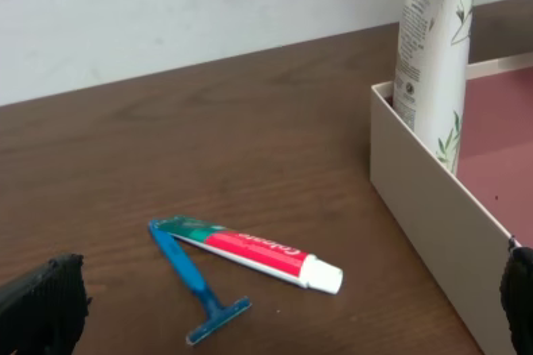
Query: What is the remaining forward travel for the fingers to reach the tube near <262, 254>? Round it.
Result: ~15 cm
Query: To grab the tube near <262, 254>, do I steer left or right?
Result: left
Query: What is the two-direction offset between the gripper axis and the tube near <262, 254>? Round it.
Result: left 2 cm / down 14 cm
